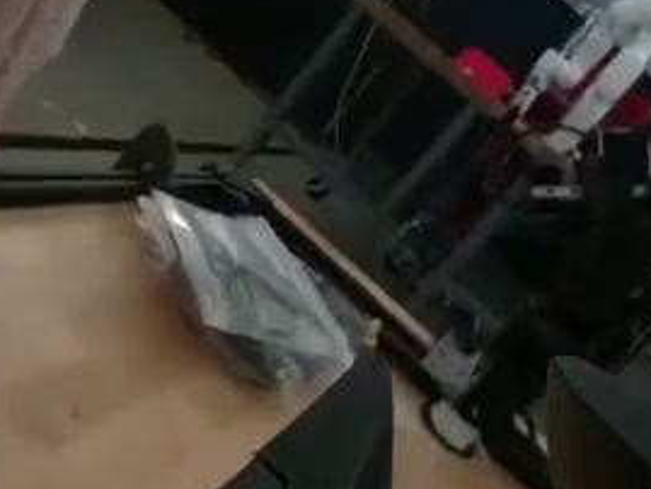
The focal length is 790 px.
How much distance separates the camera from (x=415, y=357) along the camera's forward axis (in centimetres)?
79.9

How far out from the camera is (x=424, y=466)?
64.2 cm

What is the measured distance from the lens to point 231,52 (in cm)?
472.9

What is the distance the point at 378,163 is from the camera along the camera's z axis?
4.130 m

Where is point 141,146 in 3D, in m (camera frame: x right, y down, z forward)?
(-0.164, -0.088, 0.726)

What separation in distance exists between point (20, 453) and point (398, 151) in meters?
3.805

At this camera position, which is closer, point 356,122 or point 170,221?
point 170,221

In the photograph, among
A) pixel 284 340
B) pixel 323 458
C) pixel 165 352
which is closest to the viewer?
pixel 323 458

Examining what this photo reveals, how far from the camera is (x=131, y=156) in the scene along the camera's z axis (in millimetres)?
711

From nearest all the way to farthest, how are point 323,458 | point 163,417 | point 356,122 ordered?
point 323,458, point 163,417, point 356,122

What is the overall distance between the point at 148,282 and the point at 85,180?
11.0 cm

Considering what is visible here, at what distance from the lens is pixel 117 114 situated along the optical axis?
2.831 metres

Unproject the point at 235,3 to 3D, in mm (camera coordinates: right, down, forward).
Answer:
(-518, -1421, 4707)

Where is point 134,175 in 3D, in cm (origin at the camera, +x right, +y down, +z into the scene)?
(-16.4, -6.0, 69.9)

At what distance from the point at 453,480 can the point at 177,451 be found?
0.300m

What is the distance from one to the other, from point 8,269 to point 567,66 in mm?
3057

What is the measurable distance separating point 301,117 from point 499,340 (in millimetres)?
3605

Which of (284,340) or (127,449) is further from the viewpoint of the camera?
(284,340)

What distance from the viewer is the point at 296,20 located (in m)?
4.602

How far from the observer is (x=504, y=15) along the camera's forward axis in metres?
4.253

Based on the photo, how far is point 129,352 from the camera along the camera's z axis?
49.3 centimetres

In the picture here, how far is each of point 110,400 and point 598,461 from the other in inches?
15.56

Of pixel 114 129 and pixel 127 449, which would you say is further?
pixel 114 129
